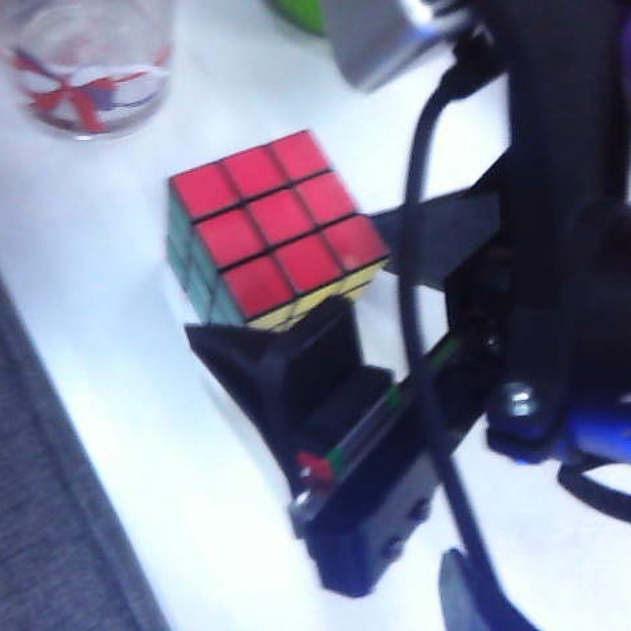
<question>how far ahead of the gripper tips is the cube @ [271, 238] along its axis
Report lengths in millimetres. Just the number.</question>
<answer>120</answer>
<question>Lateral offset, tool tip to the cube @ [271, 238], in millimetres?</question>
<answer>right by 9</answer>
